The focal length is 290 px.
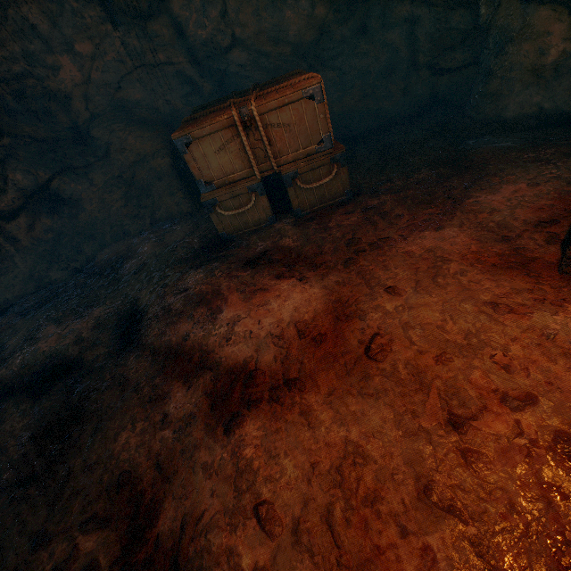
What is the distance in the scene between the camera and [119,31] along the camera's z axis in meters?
5.79

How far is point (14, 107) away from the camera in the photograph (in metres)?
5.88

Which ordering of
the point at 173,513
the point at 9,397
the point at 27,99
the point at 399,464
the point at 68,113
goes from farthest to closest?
the point at 68,113 → the point at 27,99 → the point at 9,397 → the point at 173,513 → the point at 399,464

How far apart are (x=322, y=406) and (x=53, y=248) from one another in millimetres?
6928

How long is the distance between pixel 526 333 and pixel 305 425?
179 centimetres

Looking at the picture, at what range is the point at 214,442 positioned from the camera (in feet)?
7.41

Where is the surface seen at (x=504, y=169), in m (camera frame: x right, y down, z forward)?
(2.93, -1.55, 3.82)

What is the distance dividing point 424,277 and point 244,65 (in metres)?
6.73

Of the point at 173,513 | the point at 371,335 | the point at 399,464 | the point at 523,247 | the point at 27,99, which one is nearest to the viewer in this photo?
the point at 399,464

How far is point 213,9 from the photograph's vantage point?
229 inches

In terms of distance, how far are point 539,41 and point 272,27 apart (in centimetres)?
463

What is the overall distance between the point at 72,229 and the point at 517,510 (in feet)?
27.2

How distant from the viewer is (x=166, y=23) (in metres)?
5.85

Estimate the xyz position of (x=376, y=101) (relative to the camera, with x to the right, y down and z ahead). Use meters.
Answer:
(2.06, -4.14, 6.42)

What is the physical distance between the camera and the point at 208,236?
5.28 metres

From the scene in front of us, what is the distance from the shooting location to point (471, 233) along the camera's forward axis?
10.5 feet

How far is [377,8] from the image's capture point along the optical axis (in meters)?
5.79

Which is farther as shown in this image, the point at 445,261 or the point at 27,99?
the point at 27,99

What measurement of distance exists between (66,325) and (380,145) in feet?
21.3

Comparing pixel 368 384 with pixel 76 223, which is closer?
pixel 368 384

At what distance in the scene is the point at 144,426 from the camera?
8.75 feet

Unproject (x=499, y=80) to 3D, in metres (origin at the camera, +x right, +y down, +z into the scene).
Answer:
(3.64, -3.49, 4.87)
